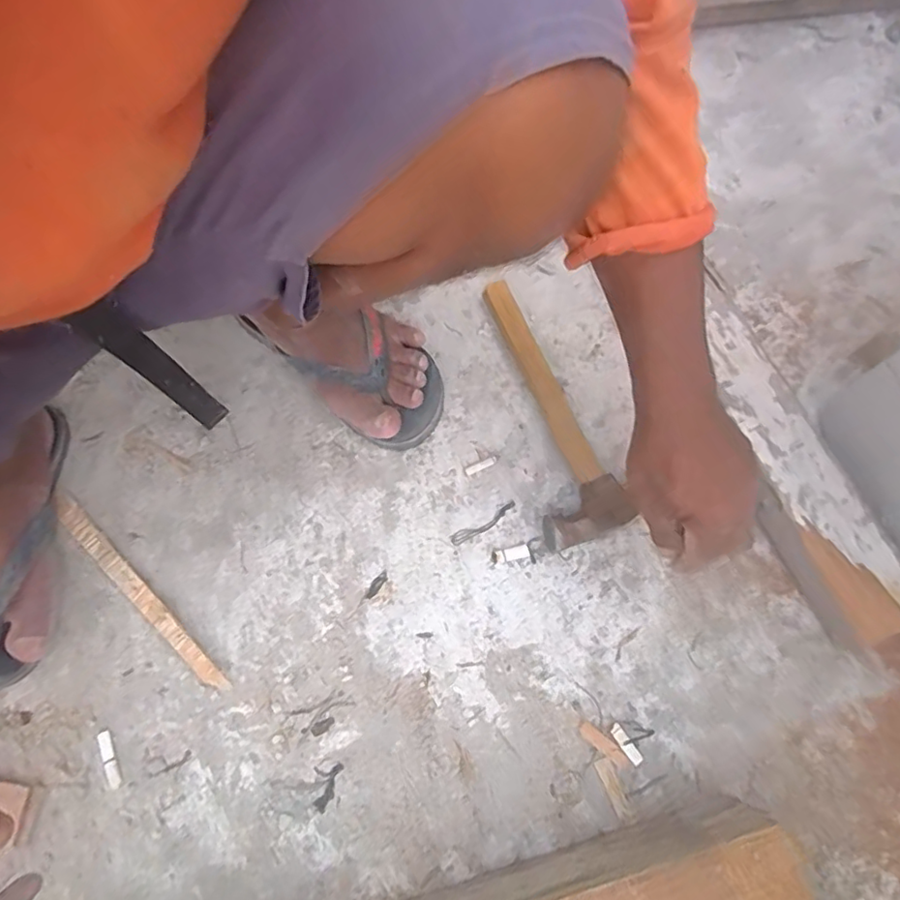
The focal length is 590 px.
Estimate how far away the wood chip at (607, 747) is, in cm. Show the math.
Endpoints: (579, 724), (628, 766)
Actual size: about 5.0 cm
Apparent size = sqrt((628 - 579)^2 + (766 - 724)^2) = 65 px
Depth = focal length * actual size / apparent size = 590 * 5.0 / 65 = 45.4 cm
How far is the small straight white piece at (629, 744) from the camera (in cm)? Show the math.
Endpoints: (612, 725), (640, 764)
Actual size: about 3.7 cm
Apparent size = sqrt((640 - 612)^2 + (764 - 725)^2) = 48 px
Depth = focal length * actual size / apparent size = 590 * 3.7 / 48 = 45.5 cm
